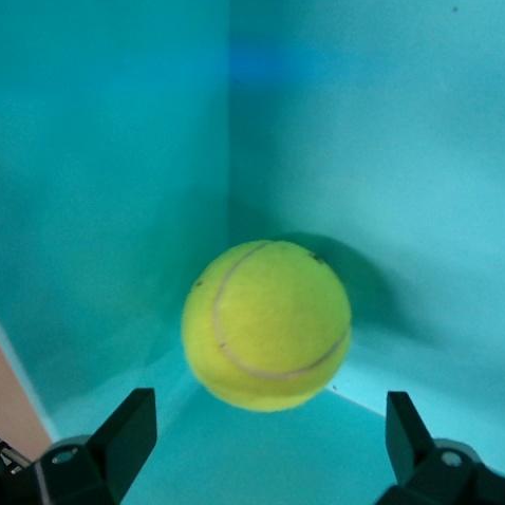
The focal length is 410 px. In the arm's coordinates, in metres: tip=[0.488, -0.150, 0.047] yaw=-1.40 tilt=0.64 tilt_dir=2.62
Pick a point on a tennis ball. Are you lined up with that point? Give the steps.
Tennis ball: pixel (265, 326)
Spot straight below the gripper: (318, 327)
Error right in the picture ≈ -0.001 m
Error up in the picture ≈ 0.040 m
Picture right, in the arm's axes = (cos(yaw), sin(yaw)) = (cos(-1.40), sin(-1.40)) = (0.170, -0.985)
Picture up, in the arm's axes = (-sin(yaw), cos(yaw)) = (0.985, 0.170)
Move = error right × picture right + error up × picture up = -0.001 × (0.170, -0.985) + 0.040 × (0.985, 0.170) = (0.039, 0.008) m
Goal = tip + move = (0.488, -0.150) + (0.039, 0.008) = (0.527, -0.142) m
Length of the move = √(0.039² + 0.008²) = 0.040 m
Lined up (within 0.02 m)? 0.040 ≥ 0.02, so no
